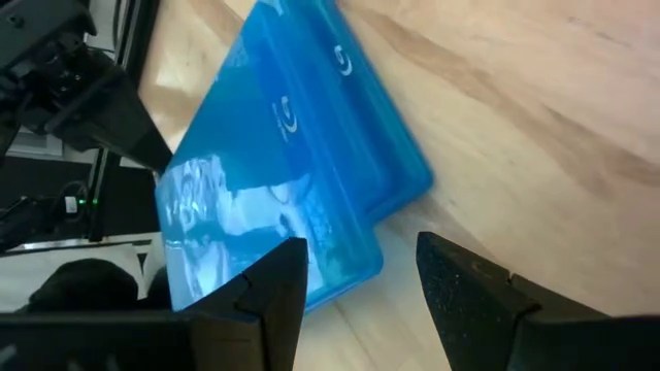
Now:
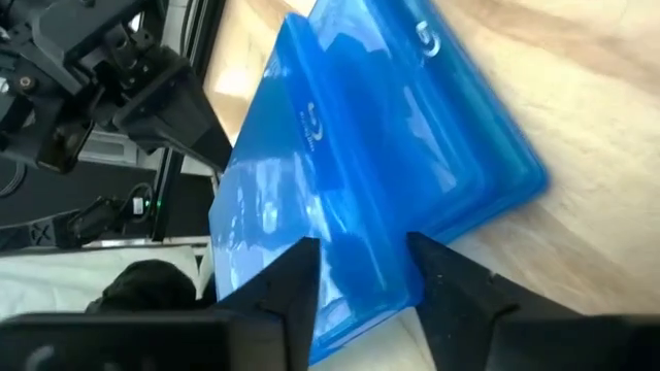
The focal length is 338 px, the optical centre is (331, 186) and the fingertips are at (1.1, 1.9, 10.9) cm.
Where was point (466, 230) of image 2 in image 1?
[380, 220]
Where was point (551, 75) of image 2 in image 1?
[442, 97]
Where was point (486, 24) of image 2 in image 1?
[397, 49]
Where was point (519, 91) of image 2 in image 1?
[419, 108]
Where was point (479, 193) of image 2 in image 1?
[389, 191]
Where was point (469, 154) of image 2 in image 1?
[381, 159]
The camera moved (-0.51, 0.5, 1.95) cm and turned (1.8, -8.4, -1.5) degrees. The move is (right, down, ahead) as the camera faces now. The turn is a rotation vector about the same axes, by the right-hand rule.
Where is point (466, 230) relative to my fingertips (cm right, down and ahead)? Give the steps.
Match in image 1: (380, 220)
Lens distortion: small
With the camera's turn undone = (380, 220) rotated by (-1.8, 8.4, 1.5) degrees = (431, 234)
Disparity in x = 431 - 466 = -35 px
Pixels from centre = 431 - 331 = 100 px
Depth = (focal length * move right - pixels from centre * move ahead) / disparity = (338 * (-0.51) - 100 * 1.95) / (-35) = (-172.38 - 195) / (-35) = -367.38 / (-35) = 10.5 cm
Right of the camera = (x - centre x) * depth / focal length = (466 - 331) * 10.5 / 338 = 4.2 cm
Down from the camera = (y - centre y) * depth / focal length = (230 - 186) * 10.5 / 338 = 1.4 cm
Offset = (right, down, depth) - fingertips = (4.2, 1.4, 10.5) - (1.1, 1.9, 10.9) = (3.1, -0.5, -0.4) cm
Between the fingers? maybe
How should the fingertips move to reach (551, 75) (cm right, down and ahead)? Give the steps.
Match in image 1: (442, 97)
Lens distortion: small
With the camera's turn undone = (442, 97) rotated by (-1.8, 8.4, 1.5) degrees = (501, 107)
Disparity in x = 501 - 551 = -50 px
Pixels from centre = 501 - 331 = 170 px
Depth = (focal length * move right - pixels from centre * move ahead) / disparity = (338 * (-0.51) - 170 * 1.95) / (-50) = (-172.38 - 331.5) / (-50) = -503.88 / (-50) = 10.1 cm
Right of the camera ~ 6.7 cm
Down from the camera ~ -3.4 cm
Offset = (right, down, depth) - fingertips = (6.7, -3.4, 10.1) - (1.1, 1.9, 10.9) = (5.6, -5.3, -0.8) cm
Between the fingers? no
